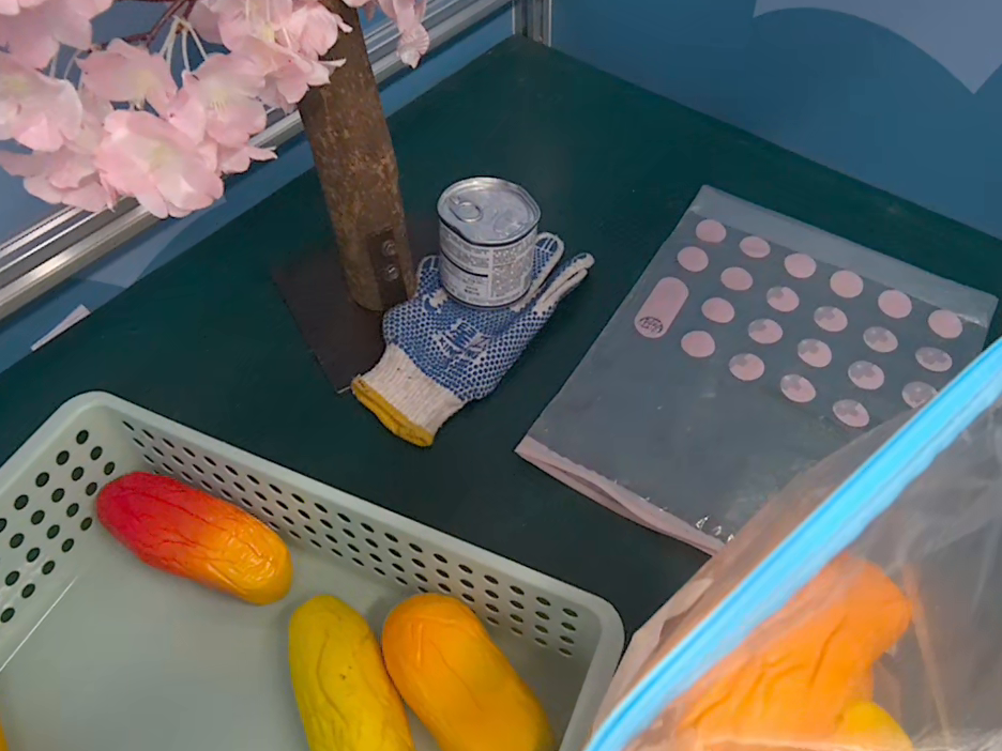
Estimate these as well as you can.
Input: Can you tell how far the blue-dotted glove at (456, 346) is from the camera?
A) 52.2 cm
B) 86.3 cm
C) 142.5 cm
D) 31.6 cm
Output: A)
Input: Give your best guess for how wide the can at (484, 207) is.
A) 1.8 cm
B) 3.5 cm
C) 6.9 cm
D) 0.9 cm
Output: C)
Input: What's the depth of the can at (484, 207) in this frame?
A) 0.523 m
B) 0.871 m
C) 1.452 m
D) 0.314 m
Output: A)
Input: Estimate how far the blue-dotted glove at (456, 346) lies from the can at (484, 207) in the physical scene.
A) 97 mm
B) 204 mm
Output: A)
